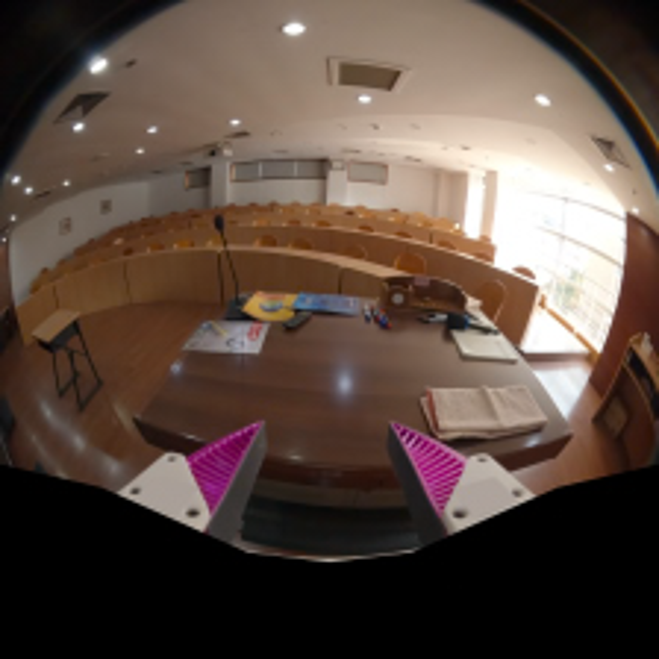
**Question:** white sheet visible? (Y/N)
**Answer:** Y

**Question:** How far is the spot at (210, 328) from where the picture was taken? Tell me briefly.
**Answer:** I'd say 88 centimetres.

**Question:** Let me know the depth of the spot at (363, 198). Tell me briefly.
**Answer:** Its depth is about 658 centimetres.

**Question:** Does the photo show a folded grey-beige towel? (Y/N)
**Answer:** Y

**Question:** Where in the image can you see a dark wooden table? Write "None" for anything that's not in the picture.
**Answer:** (330, 378)

